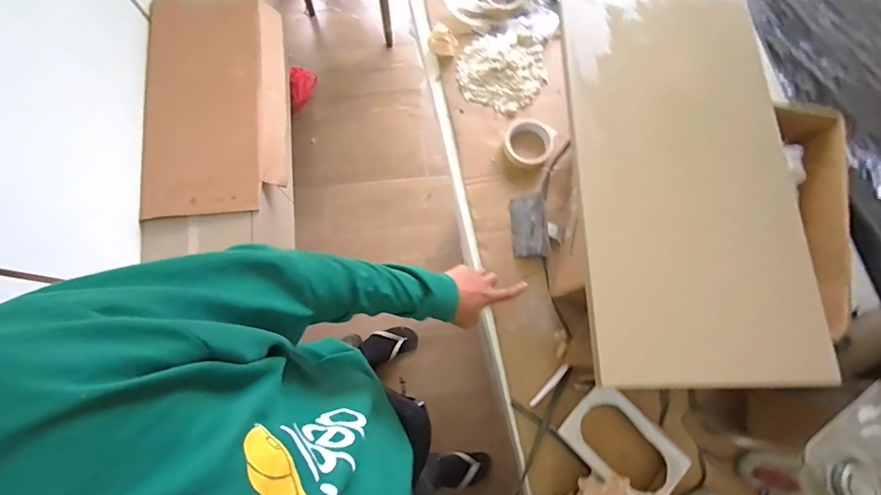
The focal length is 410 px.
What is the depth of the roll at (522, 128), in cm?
81.8
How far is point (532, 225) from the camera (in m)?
0.76
